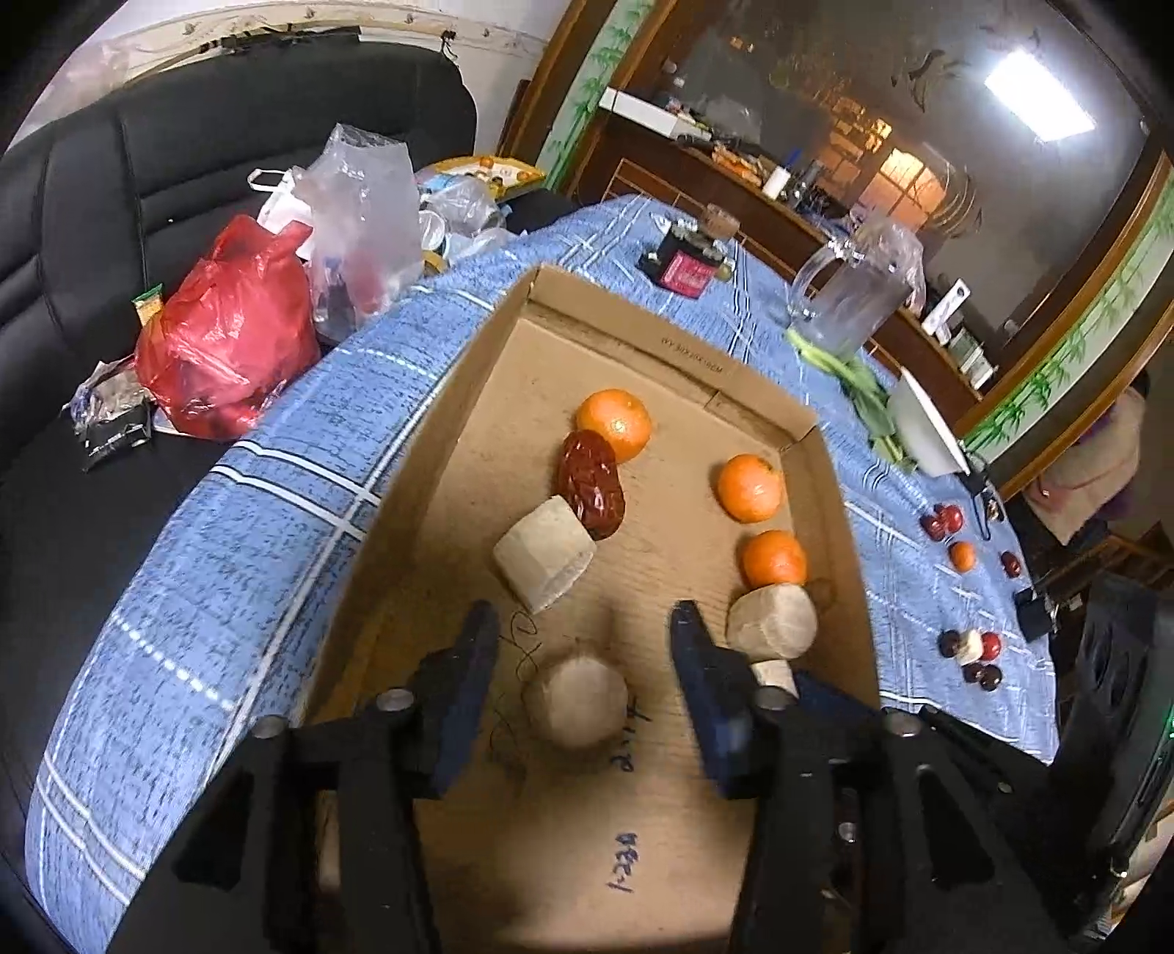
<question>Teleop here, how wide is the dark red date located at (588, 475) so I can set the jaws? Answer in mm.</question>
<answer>From the image, the width of the dark red date located at (588, 475) is estimated at 24 millimeters.</answer>
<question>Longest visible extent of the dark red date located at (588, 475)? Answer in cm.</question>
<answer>The longest side of the dark red date located at (588, 475) is approximately 4.3 centimeters.</answer>
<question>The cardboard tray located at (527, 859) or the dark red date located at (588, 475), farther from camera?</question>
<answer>From the camera's viewpoint, the farther of the cardboard tray located at (527, 859) and the dark red date located at (588, 475) is the dark red date.</answer>
